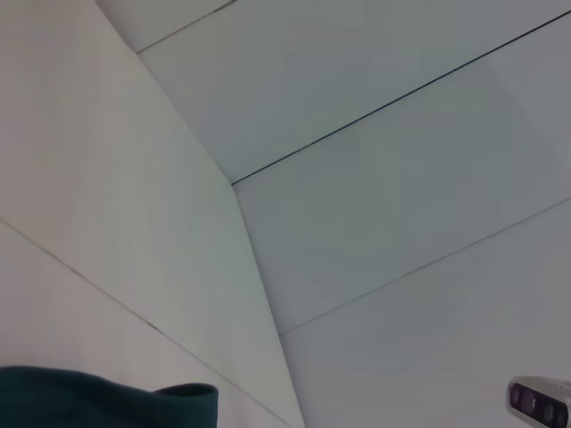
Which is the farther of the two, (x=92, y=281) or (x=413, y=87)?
(x=413, y=87)

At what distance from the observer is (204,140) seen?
1.100m

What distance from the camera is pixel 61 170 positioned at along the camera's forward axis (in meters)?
0.479

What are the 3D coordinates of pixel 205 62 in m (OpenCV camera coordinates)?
(-0.133, -0.278, 0.976)

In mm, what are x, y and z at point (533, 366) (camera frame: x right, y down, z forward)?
(380, 223, 821)

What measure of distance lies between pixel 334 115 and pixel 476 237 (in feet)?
1.284

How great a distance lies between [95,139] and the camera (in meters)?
0.590

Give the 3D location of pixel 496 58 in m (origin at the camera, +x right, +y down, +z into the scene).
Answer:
(0.439, -0.324, 1.113)

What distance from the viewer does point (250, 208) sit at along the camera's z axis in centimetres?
117.4

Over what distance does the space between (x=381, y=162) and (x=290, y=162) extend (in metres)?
0.202

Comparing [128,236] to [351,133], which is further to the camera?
[351,133]

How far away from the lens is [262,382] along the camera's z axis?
2.516 ft

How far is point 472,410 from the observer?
32.45 inches

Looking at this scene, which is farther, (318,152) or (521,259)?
(318,152)

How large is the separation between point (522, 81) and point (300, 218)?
1.664ft

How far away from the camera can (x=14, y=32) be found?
52.2 centimetres

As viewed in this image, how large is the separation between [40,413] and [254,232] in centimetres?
85.6

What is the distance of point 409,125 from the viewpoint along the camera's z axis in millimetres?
1122

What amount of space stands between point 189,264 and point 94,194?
20.3cm

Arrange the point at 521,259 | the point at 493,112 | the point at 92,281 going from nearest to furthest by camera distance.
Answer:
the point at 92,281 < the point at 521,259 < the point at 493,112

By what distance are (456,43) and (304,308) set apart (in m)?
0.606

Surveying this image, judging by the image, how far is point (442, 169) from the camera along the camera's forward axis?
1.044 m

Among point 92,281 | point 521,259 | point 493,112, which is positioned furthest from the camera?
point 493,112
